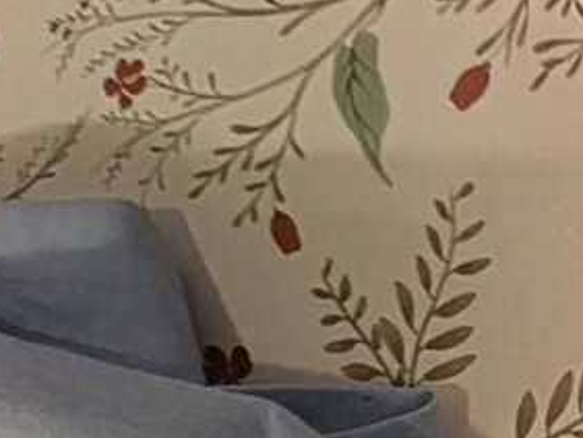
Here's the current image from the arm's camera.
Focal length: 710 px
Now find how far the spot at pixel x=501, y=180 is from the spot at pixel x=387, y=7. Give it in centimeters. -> 4.5 cm
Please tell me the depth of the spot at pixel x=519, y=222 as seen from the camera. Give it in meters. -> 0.128 m
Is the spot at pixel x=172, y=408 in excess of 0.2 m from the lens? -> no
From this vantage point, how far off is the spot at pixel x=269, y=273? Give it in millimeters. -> 154 mm
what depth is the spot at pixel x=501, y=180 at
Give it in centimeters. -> 13.0 cm
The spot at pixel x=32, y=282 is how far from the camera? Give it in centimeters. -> 17.9 cm
